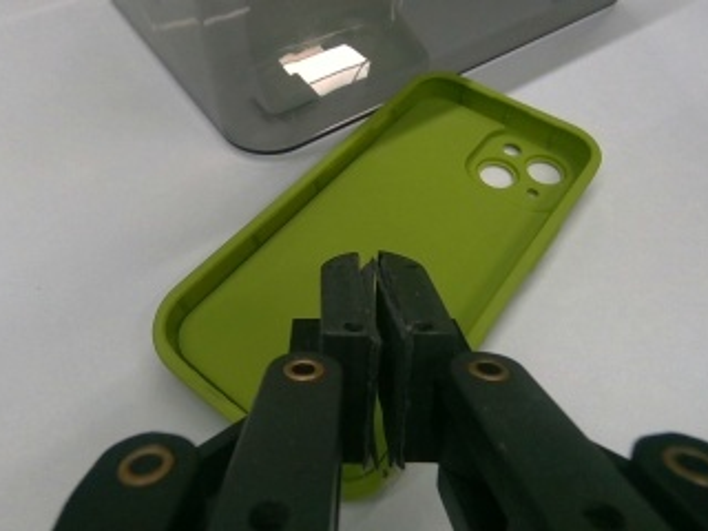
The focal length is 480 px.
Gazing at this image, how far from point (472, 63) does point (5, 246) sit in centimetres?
19.6

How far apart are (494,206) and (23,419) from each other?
157 millimetres

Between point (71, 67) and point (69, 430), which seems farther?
point (71, 67)

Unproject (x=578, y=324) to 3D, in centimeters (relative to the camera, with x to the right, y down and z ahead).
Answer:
(6.6, 1.7, 14.7)

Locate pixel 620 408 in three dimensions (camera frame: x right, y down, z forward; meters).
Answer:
(0.071, 0.038, 0.133)

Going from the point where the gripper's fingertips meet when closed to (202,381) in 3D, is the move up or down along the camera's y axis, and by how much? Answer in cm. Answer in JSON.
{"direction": "down", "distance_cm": 2.3}

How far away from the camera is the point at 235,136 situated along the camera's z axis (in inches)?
6.89

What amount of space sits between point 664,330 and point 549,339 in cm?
3.5

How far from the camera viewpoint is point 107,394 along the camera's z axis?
126 mm

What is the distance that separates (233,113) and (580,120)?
0.138 m

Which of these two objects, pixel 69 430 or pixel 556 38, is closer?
pixel 69 430

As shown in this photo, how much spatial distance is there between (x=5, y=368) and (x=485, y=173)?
16.8 centimetres

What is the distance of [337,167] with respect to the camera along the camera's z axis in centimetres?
17.1

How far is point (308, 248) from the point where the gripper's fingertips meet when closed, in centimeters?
4.5

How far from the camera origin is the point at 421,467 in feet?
0.374

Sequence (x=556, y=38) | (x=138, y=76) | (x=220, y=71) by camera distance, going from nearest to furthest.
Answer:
(x=220, y=71)
(x=138, y=76)
(x=556, y=38)

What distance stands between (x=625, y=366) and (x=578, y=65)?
0.146m

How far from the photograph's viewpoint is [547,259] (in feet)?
0.525

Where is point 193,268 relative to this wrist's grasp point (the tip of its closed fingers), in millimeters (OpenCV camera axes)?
(-53, -6, 36)

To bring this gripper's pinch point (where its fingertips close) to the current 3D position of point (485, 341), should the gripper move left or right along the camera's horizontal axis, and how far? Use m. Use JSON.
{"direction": "right", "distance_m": 0.037}

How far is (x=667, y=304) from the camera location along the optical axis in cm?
15.3

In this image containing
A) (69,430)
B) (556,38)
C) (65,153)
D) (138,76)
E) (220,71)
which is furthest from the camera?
(556,38)

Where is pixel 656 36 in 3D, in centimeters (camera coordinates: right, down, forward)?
(14.3, -10.9, 23.8)

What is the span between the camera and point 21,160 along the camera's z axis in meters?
0.173

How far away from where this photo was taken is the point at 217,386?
0.128m

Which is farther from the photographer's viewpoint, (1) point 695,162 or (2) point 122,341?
(1) point 695,162

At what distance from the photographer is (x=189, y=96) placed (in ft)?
0.644
